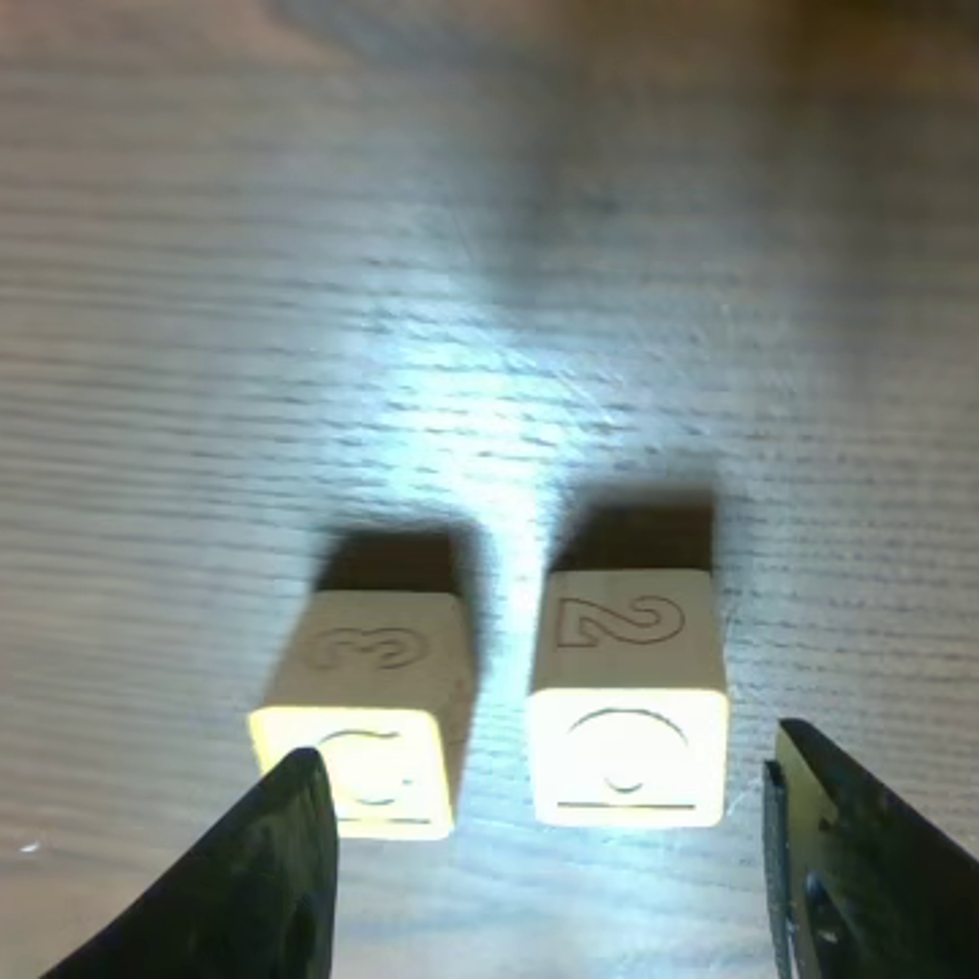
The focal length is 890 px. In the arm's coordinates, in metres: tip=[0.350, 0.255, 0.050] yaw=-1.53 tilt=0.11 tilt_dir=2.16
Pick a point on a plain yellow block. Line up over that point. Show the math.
Plain yellow block: pixel (368, 694)
Where the gripper would land: (563, 521)
Error right in the image ≈ -0.028 m
Error up in the image ≈ -0.019 m
Image right, in the arm's axes = (cos(yaw), sin(yaw)) = (cos(-1.53), sin(-1.53)) = (0.041, -0.999)
Image up, in the arm's axes = (-sin(yaw), cos(yaw)) = (0.999, 0.041)
Move = error right × image right + error up × image up = -0.028 × (0.041, -0.999) + (-0.019) × (0.999, 0.041) = (-0.020, 0.027) m
Target = tip + move = (0.350, 0.255) + (-0.020, 0.027) = (0.330, 0.282) m
Length of the move = √((-0.020)² + 0.027²) = 0.034 m
Lined up already (within 0.02 m)? 0.034 ≥ 0.02, so no
